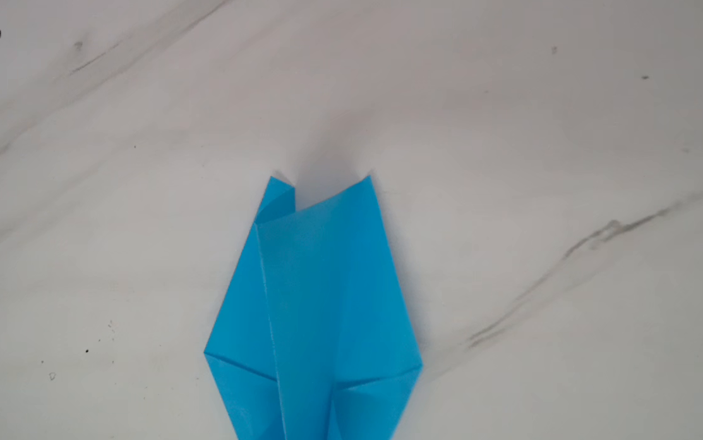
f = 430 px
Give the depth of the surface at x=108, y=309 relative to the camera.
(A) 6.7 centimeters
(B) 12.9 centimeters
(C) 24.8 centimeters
C
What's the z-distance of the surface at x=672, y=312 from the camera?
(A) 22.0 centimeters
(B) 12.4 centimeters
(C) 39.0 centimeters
A
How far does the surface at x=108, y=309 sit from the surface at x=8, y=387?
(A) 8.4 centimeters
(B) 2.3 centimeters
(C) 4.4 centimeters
A
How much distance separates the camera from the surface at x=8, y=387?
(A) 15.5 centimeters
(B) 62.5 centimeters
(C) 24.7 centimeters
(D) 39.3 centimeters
C
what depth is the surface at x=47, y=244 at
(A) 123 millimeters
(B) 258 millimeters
B
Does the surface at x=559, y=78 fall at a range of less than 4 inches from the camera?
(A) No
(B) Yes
A
